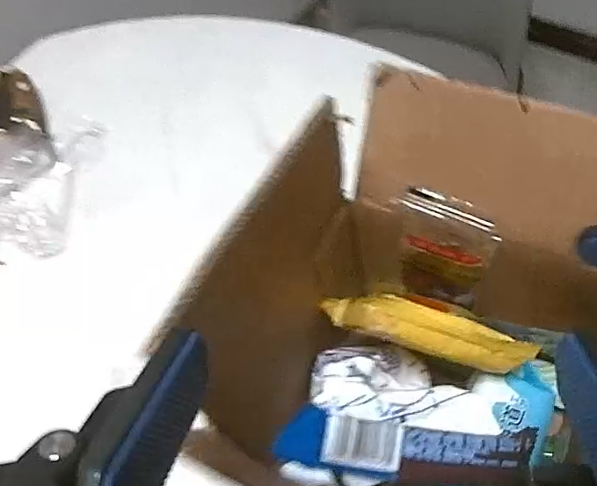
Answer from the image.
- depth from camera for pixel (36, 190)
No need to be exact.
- 47 centimeters
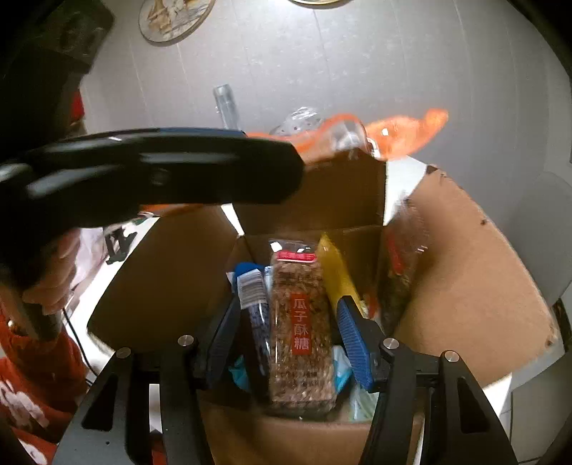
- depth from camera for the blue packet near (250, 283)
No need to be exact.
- 17 centimeters
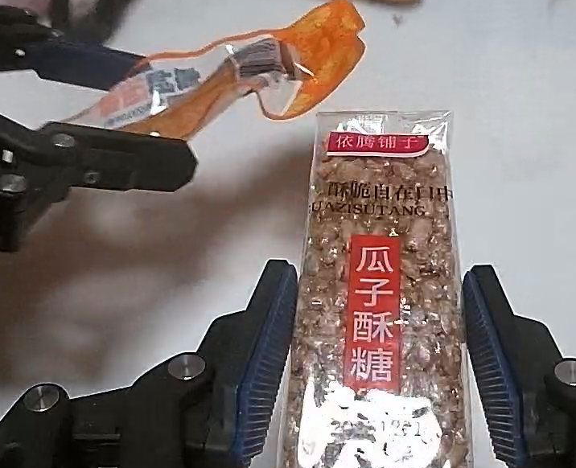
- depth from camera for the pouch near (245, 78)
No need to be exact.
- 19 centimeters
